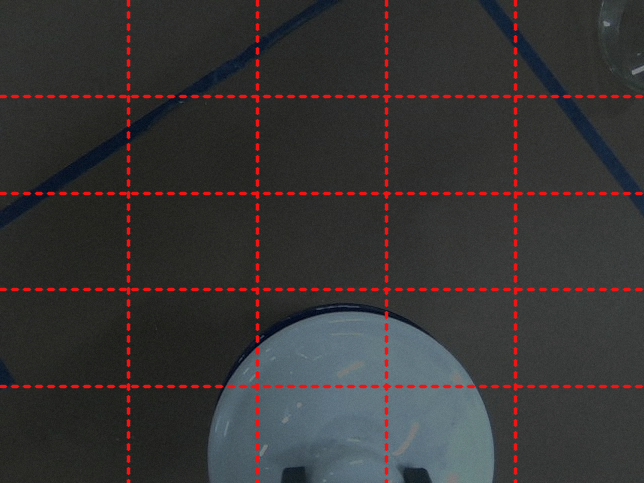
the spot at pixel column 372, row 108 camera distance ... 31cm.
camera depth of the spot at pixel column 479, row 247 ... 30cm.
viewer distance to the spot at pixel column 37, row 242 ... 30cm.
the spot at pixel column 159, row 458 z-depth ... 29cm.
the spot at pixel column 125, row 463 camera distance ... 29cm.
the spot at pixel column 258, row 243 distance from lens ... 30cm.
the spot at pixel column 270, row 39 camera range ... 31cm.
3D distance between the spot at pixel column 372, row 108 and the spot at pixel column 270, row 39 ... 8cm.
